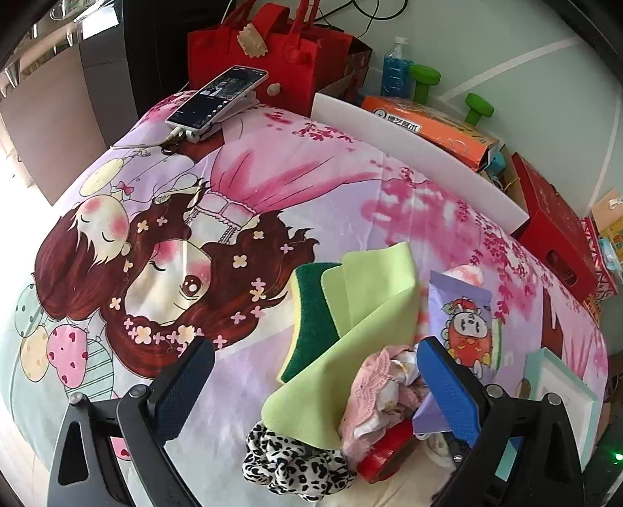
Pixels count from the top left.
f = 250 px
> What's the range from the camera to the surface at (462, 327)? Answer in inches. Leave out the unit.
5
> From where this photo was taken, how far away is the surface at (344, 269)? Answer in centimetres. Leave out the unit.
18
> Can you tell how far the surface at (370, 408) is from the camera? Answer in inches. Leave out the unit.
5
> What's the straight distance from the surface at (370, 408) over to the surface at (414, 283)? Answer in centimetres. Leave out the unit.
9
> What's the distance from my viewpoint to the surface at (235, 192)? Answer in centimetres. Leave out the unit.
25
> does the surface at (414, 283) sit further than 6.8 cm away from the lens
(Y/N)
Y.
